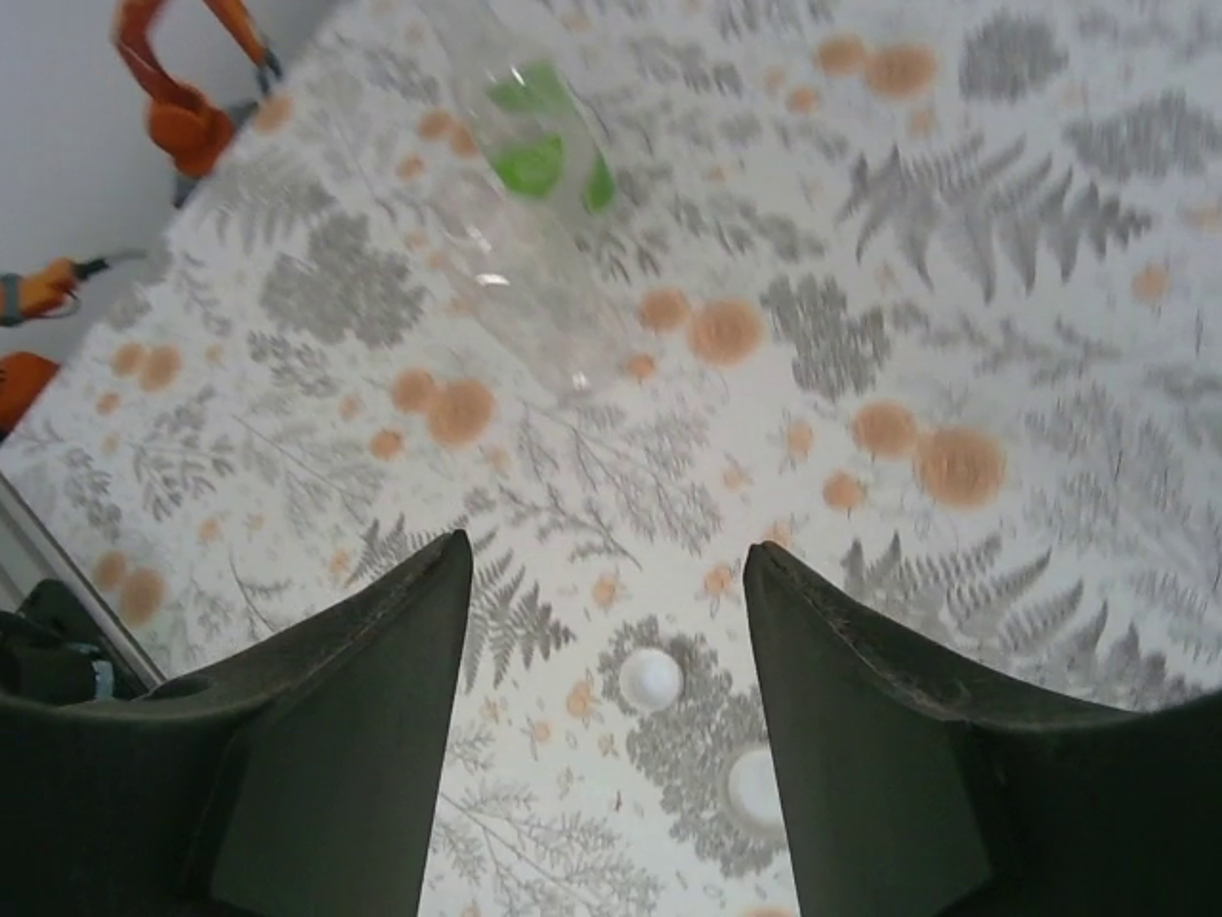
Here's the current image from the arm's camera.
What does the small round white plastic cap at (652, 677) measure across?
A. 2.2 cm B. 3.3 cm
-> B.
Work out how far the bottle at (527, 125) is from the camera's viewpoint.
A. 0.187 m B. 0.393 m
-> B.
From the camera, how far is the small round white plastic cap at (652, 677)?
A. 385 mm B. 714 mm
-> A.
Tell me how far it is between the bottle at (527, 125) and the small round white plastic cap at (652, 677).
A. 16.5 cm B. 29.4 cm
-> B.
